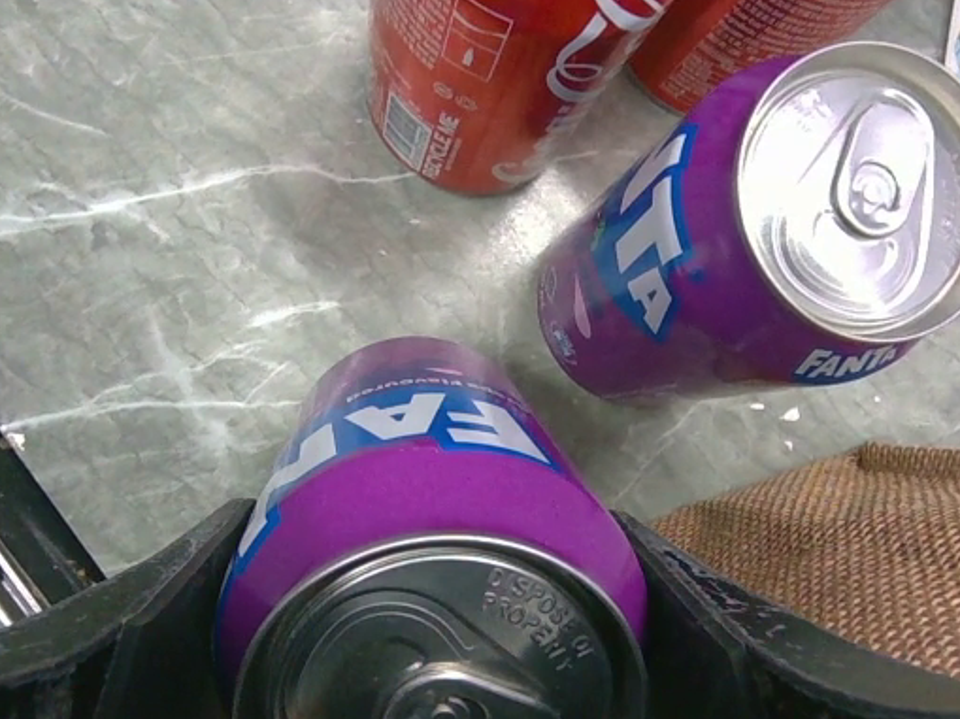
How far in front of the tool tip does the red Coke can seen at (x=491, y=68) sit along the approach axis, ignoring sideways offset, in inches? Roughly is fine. 3 inches
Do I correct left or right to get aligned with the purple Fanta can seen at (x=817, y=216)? right
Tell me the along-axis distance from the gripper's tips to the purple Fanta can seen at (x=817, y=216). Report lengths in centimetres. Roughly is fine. 3 centimetres
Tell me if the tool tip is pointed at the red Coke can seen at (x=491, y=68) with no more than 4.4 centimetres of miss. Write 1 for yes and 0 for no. 0
